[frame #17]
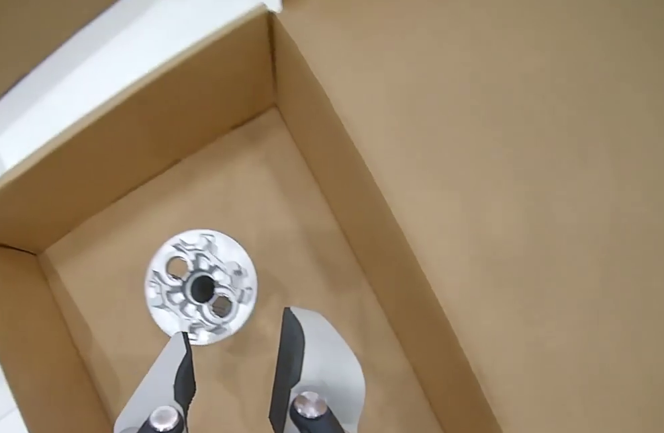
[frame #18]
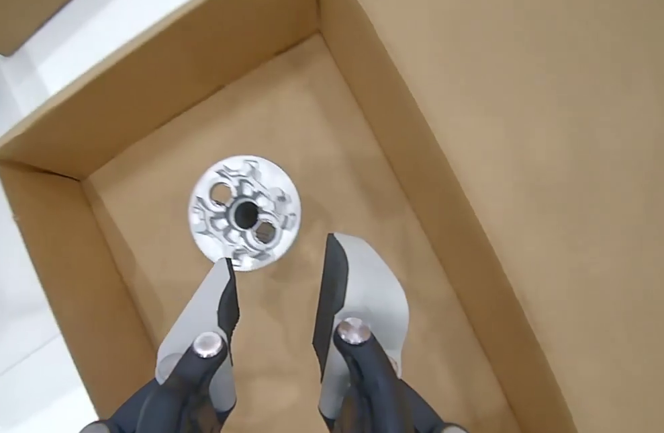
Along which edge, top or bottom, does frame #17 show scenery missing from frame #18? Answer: Top.
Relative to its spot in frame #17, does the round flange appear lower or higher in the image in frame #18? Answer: Higher.
